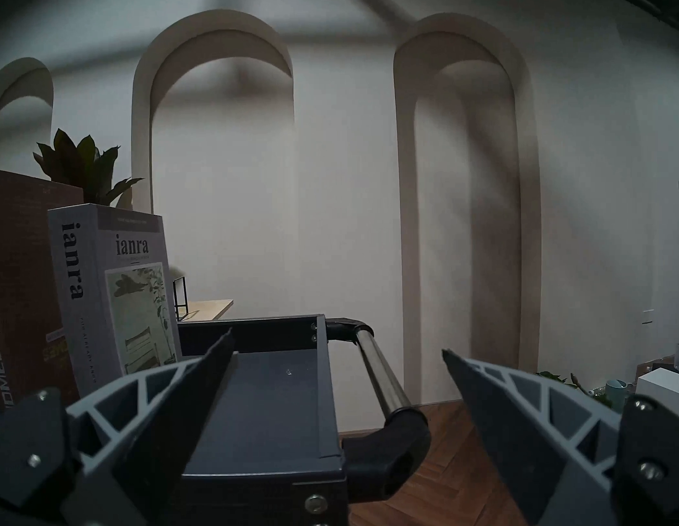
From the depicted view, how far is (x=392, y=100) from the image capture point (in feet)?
4.93

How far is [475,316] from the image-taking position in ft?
5.95

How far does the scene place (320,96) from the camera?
147.9 cm

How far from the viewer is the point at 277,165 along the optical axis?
166.3cm

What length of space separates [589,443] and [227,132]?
73.00 inches

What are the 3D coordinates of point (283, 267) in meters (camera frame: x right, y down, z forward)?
(-0.302, 0.024, 1.697)

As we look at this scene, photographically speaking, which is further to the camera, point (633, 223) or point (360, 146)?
point (633, 223)

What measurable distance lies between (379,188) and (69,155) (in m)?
1.37

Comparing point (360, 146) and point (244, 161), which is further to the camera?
point (244, 161)

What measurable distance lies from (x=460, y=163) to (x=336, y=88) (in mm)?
801

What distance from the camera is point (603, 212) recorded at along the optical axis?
1.64 m

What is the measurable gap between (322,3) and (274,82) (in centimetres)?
47.3

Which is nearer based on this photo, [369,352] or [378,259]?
[369,352]

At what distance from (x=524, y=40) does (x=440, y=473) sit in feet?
7.40

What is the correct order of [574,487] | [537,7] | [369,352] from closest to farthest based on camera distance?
[574,487]
[369,352]
[537,7]

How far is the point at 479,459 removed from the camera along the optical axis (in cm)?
128.6

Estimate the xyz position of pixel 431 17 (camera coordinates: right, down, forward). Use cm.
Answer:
(48.7, -130.9, 151.9)

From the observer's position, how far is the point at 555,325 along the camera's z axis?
164.0cm

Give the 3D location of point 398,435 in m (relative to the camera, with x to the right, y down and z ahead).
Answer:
(0.039, 0.114, 0.199)

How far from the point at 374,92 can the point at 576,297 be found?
1568 millimetres

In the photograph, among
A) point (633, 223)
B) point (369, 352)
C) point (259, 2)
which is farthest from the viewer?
point (633, 223)

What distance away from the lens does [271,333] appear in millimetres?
500

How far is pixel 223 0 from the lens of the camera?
4.608 feet
